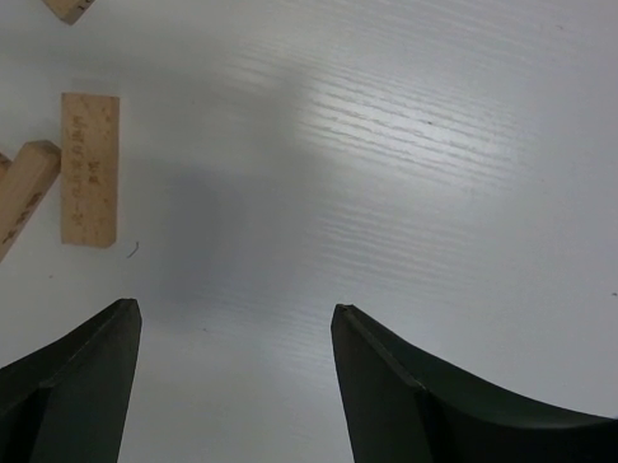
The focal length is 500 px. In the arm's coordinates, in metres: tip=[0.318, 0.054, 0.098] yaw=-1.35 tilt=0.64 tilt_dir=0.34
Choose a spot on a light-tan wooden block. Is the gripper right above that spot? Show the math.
Light-tan wooden block: pixel (88, 115)
Spot straight below the gripper: (253, 239)
Error right in the picture ≈ -0.077 m
Error up in the picture ≈ 0.062 m
Picture right, in the arm's axes = (cos(yaw), sin(yaw)) = (cos(-1.35), sin(-1.35)) = (0.219, -0.976)
Picture up, in the arm's axes = (-sin(yaw), cos(yaw)) = (0.976, 0.219)
Move = error right × picture right + error up × picture up = -0.077 × (0.219, -0.976) + 0.062 × (0.976, 0.219) = (0.044, 0.089) m
Target = tip + move = (0.318, 0.054) + (0.044, 0.089) = (0.362, 0.143) m
Distance to move = √(0.044² + 0.089²) = 0.099 m
Lined up (within 0.02 m)? 0.099 ≥ 0.02, so no
